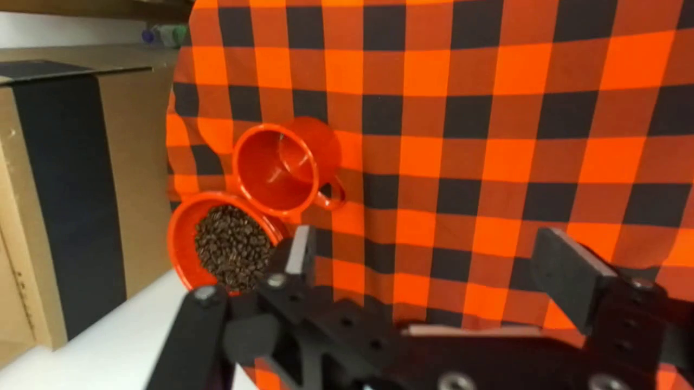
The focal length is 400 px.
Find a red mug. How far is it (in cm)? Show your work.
Location: (320, 146)
Opposite edges: (236, 175), (340, 159)
Size in the image = √((340 − 236)² + (175 − 159)²) = 105 px
True size ≈ 10.6 cm
Depth = focal length × true size / size in the image = 400 × 10.6 / 105 = 40.4 cm
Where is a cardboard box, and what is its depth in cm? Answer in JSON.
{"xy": [135, 179], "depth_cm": 61.0}
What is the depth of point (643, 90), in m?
0.316
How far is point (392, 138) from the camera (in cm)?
40.4
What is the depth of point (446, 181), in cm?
40.0
